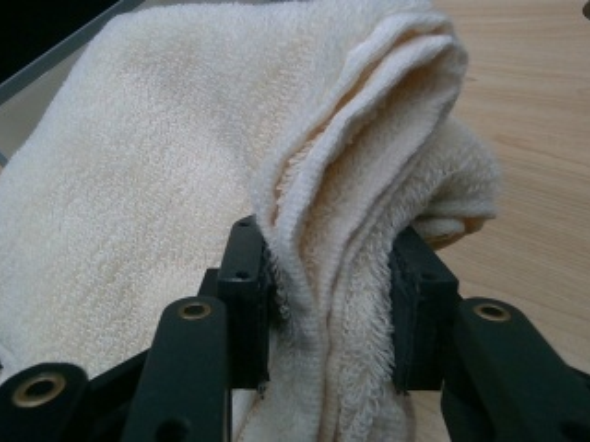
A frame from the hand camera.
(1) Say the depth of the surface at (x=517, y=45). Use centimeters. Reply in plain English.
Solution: Along the camera's viewing axis, the surface at (x=517, y=45) is 30.2 centimeters out.
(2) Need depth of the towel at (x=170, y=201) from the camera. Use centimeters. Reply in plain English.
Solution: The distance from the camera to the towel at (x=170, y=201) is 10.8 centimeters.
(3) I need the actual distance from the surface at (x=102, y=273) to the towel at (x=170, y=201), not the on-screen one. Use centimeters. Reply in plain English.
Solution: The straight-line distance between the surface at (x=102, y=273) and the towel at (x=170, y=201) is 2.7 centimeters.
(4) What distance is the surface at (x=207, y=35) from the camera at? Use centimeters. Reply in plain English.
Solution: From where the picture was taken, the surface at (x=207, y=35) is about 10.5 centimeters away.
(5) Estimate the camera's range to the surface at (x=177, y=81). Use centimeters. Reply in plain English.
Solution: In this image, the depth of the surface at (x=177, y=81) is roughly 11.1 centimeters.
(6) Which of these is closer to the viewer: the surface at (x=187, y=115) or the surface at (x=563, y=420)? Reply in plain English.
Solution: From the camera's viewpoint, the closer of the surface at (x=187, y=115) and the surface at (x=563, y=420) is the surface at (x=563, y=420).
